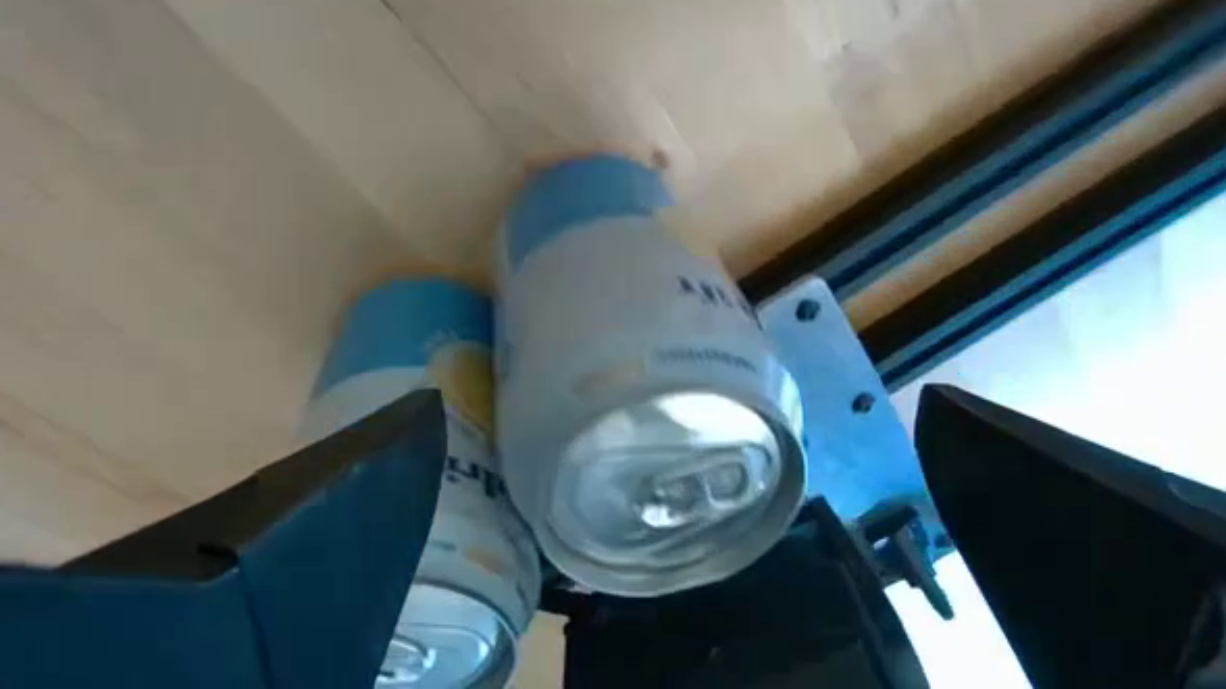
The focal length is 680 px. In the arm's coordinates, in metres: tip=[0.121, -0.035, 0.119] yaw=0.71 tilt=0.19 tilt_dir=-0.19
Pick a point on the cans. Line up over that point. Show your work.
Cans: pixel (658, 427)
Spot straight below the gripper: (657, 334)
Offset right in the picture: about -0.001 m
Offset up in the picture: about -0.011 m
Picture right, in the arm's axes = (cos(yaw), sin(yaw)) = (cos(0.71), sin(0.71)) = (0.758, 0.652)
Picture up, in the arm's axes = (-sin(yaw), cos(yaw)) = (-0.652, 0.758)
Move = offset right * picture right + offset up * picture up = -0.001 * (0.758, 0.652) + (-0.011) * (-0.652, 0.758) = (0.006, -0.009) m
Target = tip + move = (0.121, -0.035) + (0.006, -0.009) = (0.127, -0.044) m
Distance to move = sqrt(0.006^2 + (-0.009)^2) = 0.011 m
Lined up already (within 0.02 m)? 0.011 < 0.02, so yes
